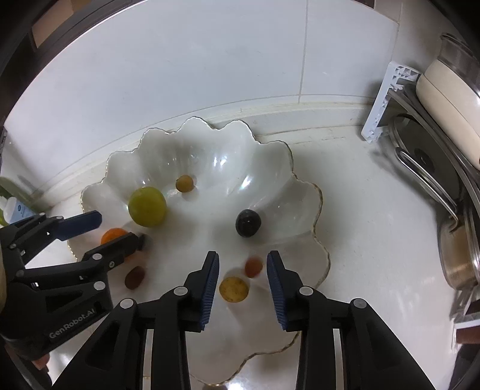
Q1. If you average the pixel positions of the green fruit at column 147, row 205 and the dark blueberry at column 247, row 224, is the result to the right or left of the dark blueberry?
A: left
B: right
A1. A

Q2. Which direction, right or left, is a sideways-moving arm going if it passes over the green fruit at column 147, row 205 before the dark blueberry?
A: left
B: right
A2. B

